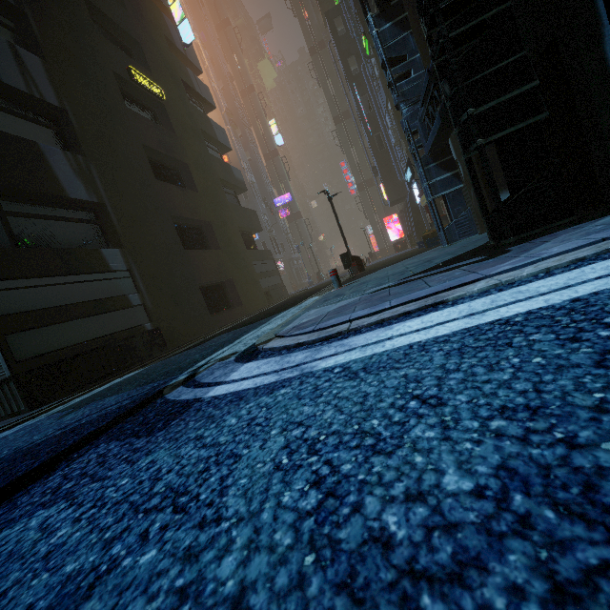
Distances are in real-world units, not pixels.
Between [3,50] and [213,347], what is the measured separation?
1013 cm

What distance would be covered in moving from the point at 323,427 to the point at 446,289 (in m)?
2.04

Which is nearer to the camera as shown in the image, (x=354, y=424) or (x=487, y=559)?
(x=487, y=559)

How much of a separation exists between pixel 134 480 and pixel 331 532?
3.45 ft

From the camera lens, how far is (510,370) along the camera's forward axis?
42.4 inches

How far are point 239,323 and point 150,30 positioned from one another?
56.4 feet

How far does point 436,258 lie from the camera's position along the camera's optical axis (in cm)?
615

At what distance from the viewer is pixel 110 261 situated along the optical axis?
9.05m

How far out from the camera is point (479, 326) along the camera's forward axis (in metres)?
1.62

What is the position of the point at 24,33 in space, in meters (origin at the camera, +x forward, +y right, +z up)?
(9.33, -8.58, 8.29)

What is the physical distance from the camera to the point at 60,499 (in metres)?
1.42

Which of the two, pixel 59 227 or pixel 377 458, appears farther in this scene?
pixel 59 227

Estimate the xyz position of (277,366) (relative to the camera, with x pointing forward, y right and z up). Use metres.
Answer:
(2.40, -0.21, -0.48)

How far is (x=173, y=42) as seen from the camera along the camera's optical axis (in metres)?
18.3

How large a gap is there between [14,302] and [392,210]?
40.8 metres

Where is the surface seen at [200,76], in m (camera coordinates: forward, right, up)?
(31.86, -10.90, 23.84)

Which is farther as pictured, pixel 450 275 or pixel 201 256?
pixel 201 256

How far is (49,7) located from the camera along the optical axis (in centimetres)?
1009

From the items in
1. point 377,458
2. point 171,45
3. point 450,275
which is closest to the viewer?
point 377,458

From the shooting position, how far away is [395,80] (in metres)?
8.79

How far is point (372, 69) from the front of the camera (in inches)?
798

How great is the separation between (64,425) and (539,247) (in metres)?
5.33

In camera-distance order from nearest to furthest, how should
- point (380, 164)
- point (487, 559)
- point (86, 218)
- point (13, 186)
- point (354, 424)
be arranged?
1. point (487, 559)
2. point (354, 424)
3. point (13, 186)
4. point (86, 218)
5. point (380, 164)
